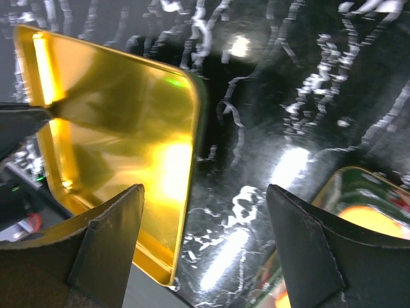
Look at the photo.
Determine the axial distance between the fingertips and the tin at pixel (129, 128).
Approximately 8.9 cm.

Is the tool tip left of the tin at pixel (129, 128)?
No.

